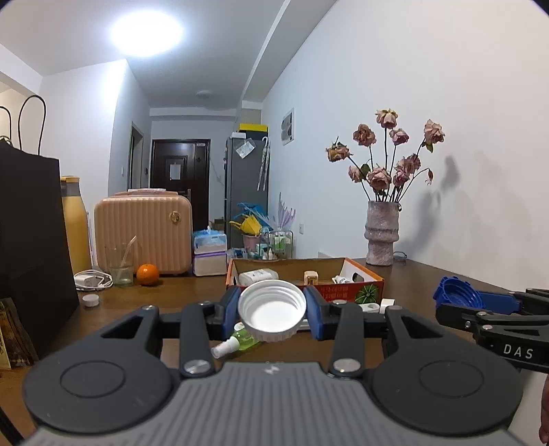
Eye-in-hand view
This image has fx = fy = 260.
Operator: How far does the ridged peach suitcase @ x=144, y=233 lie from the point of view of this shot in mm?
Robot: 657 mm
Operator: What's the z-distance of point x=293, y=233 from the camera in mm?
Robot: 2438 mm
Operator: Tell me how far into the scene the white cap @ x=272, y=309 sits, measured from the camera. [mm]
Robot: 130 mm
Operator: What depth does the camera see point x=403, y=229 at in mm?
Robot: 1042 mm
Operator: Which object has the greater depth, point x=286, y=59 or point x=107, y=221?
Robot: point x=286, y=59
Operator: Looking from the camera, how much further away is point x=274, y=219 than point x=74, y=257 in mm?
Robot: 2486 mm
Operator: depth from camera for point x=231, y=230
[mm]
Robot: 3335 mm
